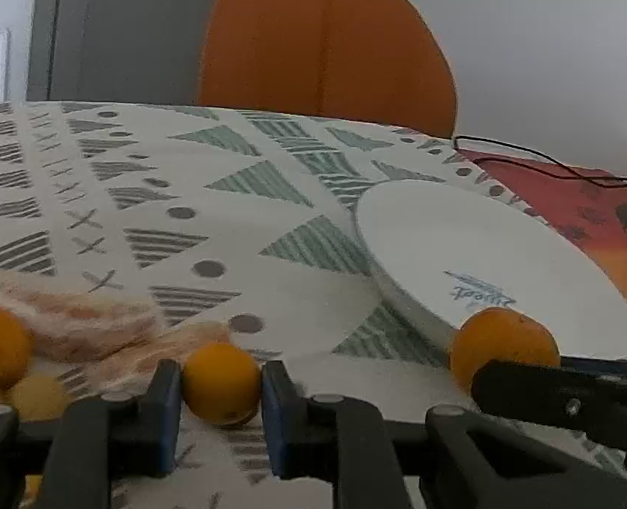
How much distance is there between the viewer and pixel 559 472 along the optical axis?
7.6cm

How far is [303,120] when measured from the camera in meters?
0.57

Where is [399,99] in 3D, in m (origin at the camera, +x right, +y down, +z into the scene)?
(0.150, -0.258, 0.894)

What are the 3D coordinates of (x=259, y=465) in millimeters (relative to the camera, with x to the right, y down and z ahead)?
(-19, 83, 205)

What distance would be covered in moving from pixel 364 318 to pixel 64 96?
152.5cm

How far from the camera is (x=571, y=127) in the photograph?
969mm

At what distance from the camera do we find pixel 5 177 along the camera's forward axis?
0.32m

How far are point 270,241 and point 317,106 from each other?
570 mm

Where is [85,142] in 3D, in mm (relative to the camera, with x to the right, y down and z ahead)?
(-175, -88, 394)

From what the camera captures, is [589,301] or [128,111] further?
[128,111]

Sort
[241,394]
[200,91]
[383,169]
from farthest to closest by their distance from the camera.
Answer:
[200,91] → [383,169] → [241,394]

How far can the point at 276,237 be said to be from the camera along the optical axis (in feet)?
1.13

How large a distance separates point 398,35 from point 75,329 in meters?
0.81

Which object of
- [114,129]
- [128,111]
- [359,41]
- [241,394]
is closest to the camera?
[241,394]

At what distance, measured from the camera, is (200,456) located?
0.656ft

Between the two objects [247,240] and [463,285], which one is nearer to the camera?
[247,240]

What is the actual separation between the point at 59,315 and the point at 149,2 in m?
1.54

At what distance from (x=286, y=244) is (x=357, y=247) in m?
0.05

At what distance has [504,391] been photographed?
17.0 cm

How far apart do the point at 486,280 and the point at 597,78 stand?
0.76 meters

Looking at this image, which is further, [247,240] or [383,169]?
[383,169]

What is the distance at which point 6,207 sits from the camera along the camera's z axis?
28.7 cm

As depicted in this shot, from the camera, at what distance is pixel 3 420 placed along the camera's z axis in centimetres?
8.3
